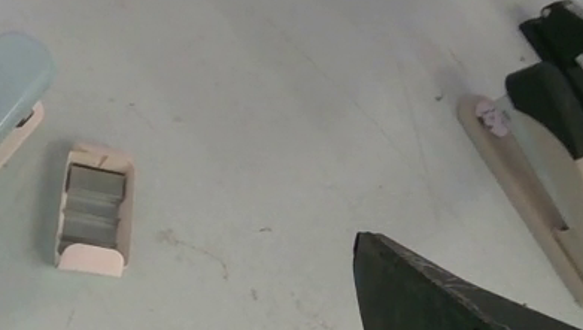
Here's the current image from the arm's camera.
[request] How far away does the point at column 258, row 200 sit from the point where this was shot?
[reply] 34.9 cm.
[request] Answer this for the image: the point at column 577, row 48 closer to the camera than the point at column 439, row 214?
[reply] No.
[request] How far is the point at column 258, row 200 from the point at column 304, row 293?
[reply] 5.4 cm.
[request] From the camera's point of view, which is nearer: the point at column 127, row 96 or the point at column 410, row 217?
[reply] The point at column 127, row 96.
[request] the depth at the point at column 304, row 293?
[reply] 33.6 cm.
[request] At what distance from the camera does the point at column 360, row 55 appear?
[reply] 44.7 cm.
